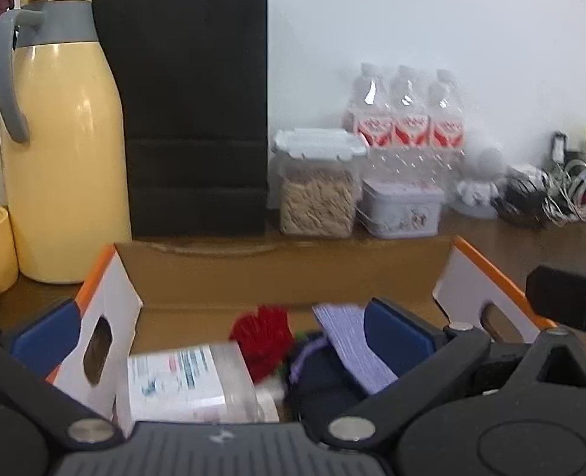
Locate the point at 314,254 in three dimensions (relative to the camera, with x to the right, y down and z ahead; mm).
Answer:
(19, 15, 404)

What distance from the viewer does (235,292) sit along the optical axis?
40.8 centimetres

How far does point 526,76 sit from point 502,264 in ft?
1.259

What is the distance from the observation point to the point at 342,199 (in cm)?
57.1

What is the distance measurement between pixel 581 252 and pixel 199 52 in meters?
0.610

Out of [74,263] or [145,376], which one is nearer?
[145,376]

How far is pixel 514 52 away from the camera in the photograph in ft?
2.196

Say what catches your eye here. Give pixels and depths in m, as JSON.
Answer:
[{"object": "cardboard box", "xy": [286, 270], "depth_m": 0.406}]

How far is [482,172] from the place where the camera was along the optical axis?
2.232ft

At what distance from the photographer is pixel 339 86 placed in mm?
649

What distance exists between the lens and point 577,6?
25.60 inches

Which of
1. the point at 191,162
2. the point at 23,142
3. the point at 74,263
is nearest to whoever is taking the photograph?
the point at 23,142

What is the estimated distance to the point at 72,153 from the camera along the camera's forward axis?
38.9 centimetres

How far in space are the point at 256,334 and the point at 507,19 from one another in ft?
2.241

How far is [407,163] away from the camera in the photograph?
2.140 feet

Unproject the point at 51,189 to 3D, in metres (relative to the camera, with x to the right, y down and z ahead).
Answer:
(-0.235, -0.044, 0.389)

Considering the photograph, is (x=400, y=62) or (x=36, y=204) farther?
(x=400, y=62)

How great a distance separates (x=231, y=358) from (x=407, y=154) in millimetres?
468
